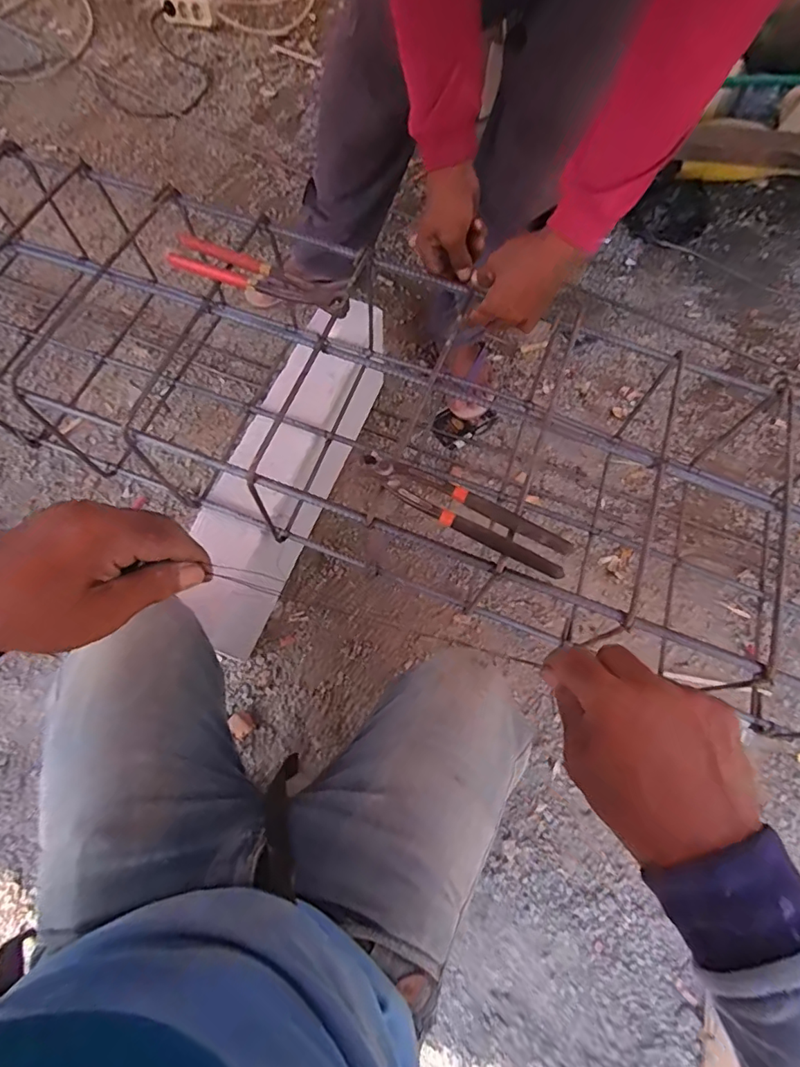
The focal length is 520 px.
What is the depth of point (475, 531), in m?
0.482
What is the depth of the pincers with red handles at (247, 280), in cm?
59.9
